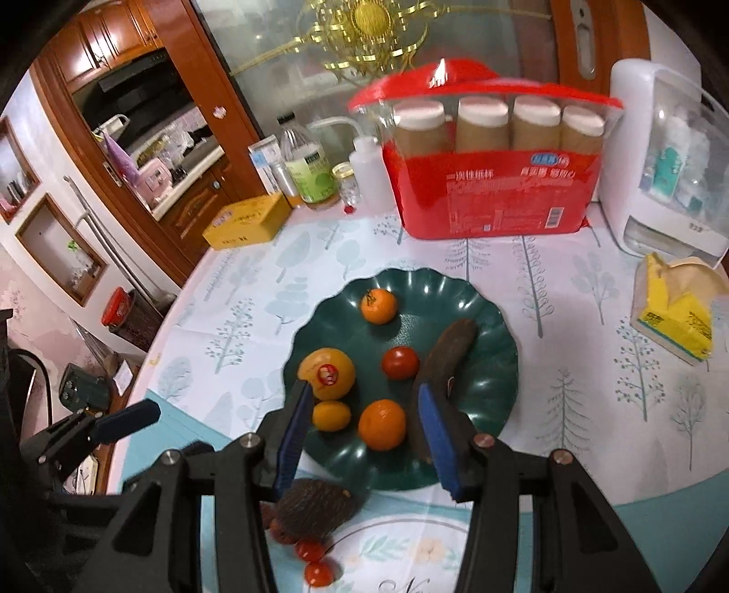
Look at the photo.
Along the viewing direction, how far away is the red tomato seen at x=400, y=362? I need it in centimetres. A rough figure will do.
26
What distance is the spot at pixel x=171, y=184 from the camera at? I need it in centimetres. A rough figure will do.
103
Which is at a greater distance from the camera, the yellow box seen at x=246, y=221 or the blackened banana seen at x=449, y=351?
yellow box
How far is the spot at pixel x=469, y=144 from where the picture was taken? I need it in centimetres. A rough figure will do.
24
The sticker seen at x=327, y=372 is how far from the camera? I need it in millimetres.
248
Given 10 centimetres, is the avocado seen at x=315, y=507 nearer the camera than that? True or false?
False
